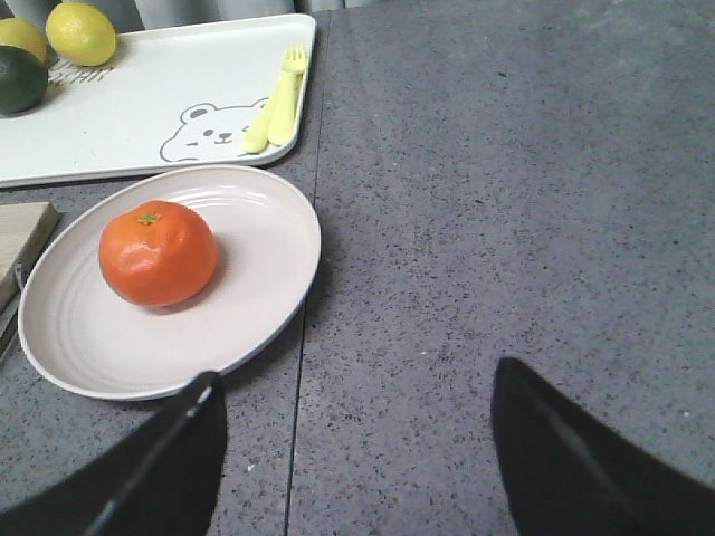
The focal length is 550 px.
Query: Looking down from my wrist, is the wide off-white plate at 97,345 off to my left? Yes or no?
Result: yes
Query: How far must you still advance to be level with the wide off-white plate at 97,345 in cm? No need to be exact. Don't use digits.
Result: twenty-one centimetres
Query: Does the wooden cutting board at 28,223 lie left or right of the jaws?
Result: left
